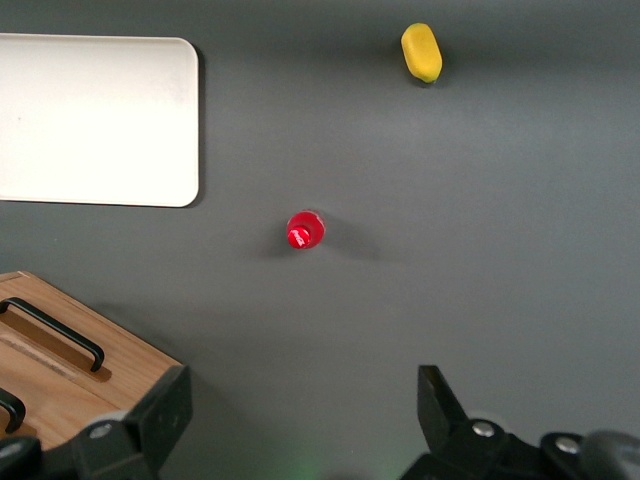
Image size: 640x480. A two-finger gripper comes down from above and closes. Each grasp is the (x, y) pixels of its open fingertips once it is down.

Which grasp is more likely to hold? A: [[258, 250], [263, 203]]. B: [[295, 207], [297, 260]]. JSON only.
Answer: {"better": "B", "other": "misses"}

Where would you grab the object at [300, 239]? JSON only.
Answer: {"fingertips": [[283, 230], [322, 231]]}

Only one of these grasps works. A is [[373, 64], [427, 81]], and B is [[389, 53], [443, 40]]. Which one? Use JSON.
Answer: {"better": "B", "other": "finger_hits_object"}

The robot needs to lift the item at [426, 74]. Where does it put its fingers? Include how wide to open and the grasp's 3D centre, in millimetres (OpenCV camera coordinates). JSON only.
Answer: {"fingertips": [[392, 49], [446, 67]], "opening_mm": 89, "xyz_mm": [146, -282, 593]}

